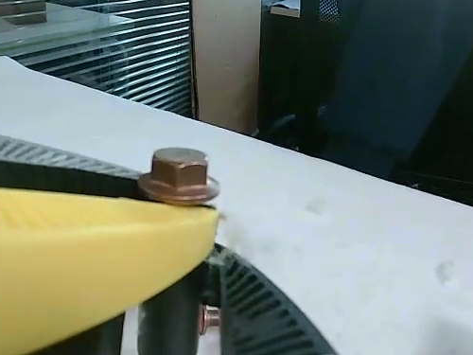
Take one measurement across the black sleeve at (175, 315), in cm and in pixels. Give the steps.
True span ≈ 1.8 cm
Edges: (139, 311), (198, 319)
Apparent span = √((198 - 139)² + (319 - 311)²) = 60 px
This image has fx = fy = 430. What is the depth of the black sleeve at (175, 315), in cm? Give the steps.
Depth = focal length × true span / apparent span = 430 × 1.8 / 60 = 12.9 cm
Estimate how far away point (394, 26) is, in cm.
44.9
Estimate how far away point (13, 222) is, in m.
0.066
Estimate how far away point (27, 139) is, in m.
0.483
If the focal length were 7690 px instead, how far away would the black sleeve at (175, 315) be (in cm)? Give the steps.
Depth = focal length × true span / apparent span = 7690 × 1.8 / 60 = 230.7 cm
